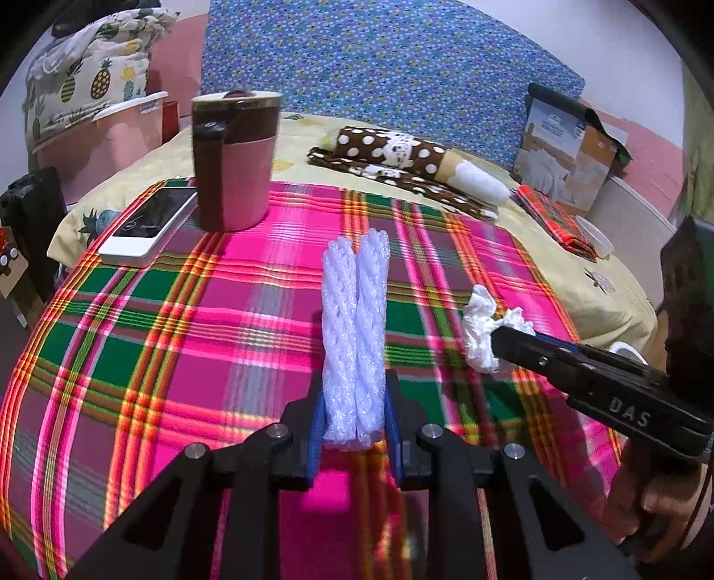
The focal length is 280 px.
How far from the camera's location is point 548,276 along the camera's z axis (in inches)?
19.76

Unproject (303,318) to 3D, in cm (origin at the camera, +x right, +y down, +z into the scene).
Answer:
(-3.6, 0.7, 19.7)

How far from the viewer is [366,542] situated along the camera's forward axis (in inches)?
4.08

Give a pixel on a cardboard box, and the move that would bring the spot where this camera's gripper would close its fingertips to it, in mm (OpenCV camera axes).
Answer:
(562, 147), offset (900, -724, 644)

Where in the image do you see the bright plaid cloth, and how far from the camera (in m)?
(178, 339), 0.160 m

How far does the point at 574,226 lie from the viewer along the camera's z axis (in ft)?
2.46

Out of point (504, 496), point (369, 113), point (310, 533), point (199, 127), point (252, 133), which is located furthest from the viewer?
point (369, 113)

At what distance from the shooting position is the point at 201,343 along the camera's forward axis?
6.45 inches

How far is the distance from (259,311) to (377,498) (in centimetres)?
14.6

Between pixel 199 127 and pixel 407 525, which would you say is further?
pixel 199 127

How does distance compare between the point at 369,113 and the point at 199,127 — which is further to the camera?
the point at 369,113

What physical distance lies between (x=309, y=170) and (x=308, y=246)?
0.41m

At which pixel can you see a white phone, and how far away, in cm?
(149, 225), 21.5 cm

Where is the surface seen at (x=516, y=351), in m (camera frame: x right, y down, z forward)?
(0.087, 0.023, 0.127)

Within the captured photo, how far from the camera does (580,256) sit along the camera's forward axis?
0.67 m

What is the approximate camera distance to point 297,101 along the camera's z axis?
975 millimetres

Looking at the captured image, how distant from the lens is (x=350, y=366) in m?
0.11

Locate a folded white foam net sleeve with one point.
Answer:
(349, 332)

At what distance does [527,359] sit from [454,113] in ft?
4.47

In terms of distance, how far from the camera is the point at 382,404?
0.329ft

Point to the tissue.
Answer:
[479, 333]

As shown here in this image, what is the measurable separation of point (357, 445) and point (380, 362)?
35 mm
